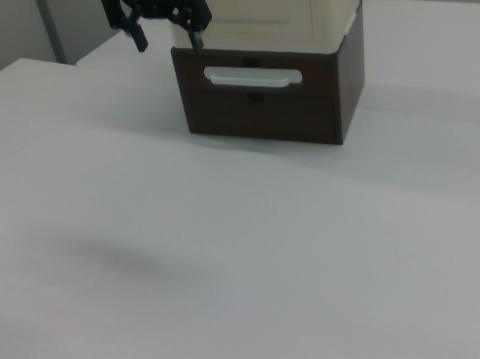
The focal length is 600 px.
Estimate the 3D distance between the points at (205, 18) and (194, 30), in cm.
2.4
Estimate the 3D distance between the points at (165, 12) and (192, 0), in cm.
4.7
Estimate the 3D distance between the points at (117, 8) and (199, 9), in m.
0.13
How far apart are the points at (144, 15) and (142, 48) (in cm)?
7.1
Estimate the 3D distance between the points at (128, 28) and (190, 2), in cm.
12.2
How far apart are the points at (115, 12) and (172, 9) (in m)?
0.09
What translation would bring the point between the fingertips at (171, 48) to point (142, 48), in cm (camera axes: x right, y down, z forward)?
-4.4, -0.1, 0.7
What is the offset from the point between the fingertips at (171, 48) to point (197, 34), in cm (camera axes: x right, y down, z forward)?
4.4, -1.4, -4.4
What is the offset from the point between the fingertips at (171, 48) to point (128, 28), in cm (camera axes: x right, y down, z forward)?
-5.9, -2.5, -2.3
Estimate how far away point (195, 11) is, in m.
0.80
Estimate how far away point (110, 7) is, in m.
0.84
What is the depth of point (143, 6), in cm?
82.1
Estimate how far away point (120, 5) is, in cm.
85.8
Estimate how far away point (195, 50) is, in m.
0.86
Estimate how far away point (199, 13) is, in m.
0.81
